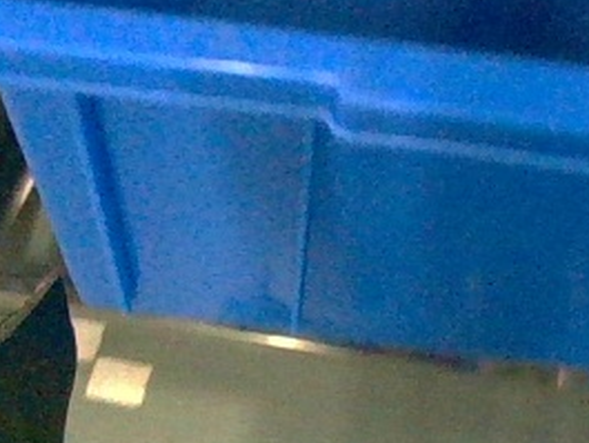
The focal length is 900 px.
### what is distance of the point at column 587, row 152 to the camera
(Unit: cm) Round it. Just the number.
22

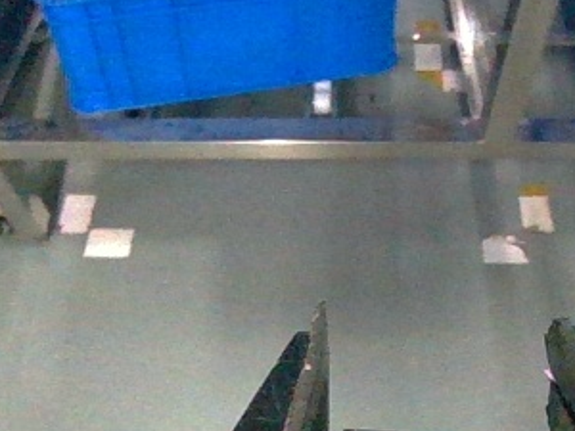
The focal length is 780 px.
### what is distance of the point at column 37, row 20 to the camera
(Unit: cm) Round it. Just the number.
116

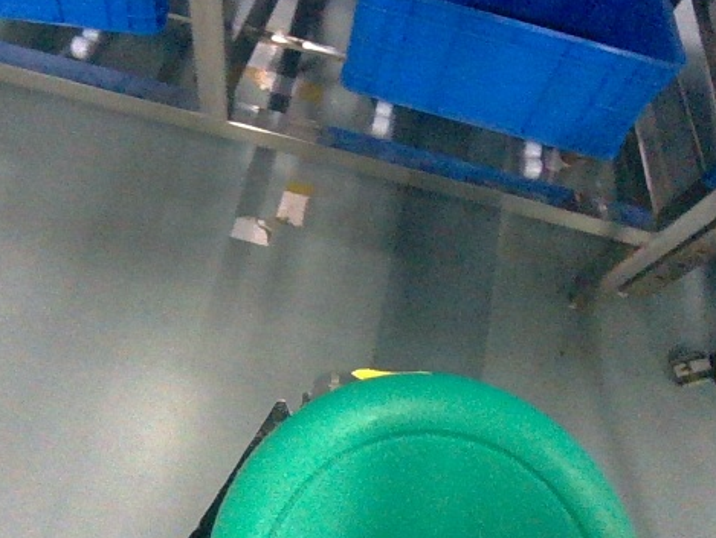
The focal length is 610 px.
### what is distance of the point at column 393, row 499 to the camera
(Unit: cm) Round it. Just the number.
6

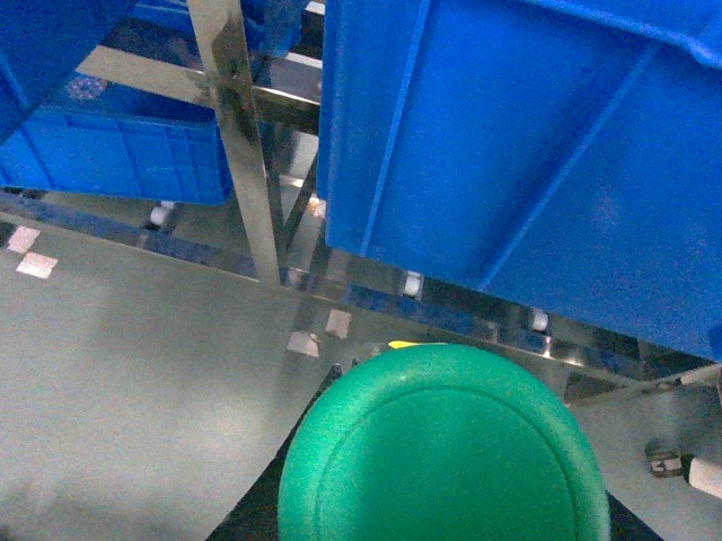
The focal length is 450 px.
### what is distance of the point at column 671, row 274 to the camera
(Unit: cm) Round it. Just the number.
21

